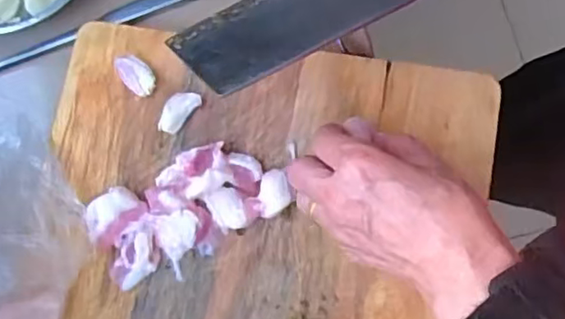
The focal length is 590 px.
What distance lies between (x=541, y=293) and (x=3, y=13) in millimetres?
423

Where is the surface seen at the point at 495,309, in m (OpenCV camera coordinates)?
(0.097, 0.068, 0.270)

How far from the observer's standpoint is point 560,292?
0.916 ft

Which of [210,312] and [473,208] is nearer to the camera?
[473,208]

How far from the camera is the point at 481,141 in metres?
0.396

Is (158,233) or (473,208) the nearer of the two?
(473,208)

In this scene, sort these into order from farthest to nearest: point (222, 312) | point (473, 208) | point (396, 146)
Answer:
point (222, 312)
point (396, 146)
point (473, 208)

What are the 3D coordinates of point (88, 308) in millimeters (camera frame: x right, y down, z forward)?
(-130, 99, 396)

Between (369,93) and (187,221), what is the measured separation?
0.154 meters

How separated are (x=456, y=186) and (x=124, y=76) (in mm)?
241

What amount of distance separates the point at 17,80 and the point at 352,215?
0.298m

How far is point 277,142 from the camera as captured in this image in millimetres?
414

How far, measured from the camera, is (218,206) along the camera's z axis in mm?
399

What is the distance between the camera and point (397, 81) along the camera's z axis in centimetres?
41.5

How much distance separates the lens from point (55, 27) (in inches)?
18.16

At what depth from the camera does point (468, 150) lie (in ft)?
1.301

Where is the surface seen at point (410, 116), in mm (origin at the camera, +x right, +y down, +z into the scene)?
(88, -30, 408)

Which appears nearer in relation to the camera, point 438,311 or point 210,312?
point 438,311

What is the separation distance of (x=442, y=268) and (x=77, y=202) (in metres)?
0.241

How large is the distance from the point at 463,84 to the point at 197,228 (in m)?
0.204

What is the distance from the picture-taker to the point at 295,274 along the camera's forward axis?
394mm

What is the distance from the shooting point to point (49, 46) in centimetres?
46.2

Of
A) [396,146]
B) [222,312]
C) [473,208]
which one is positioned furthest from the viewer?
[222,312]
